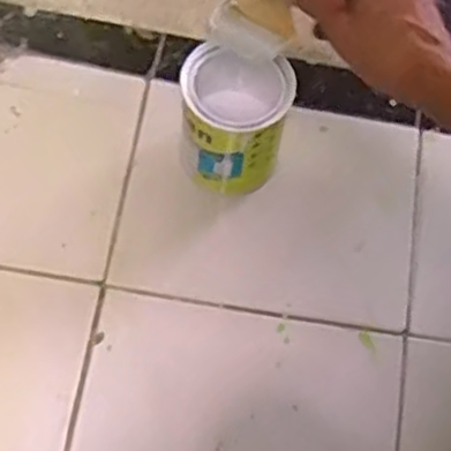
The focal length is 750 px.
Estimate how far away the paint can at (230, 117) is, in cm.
74.9
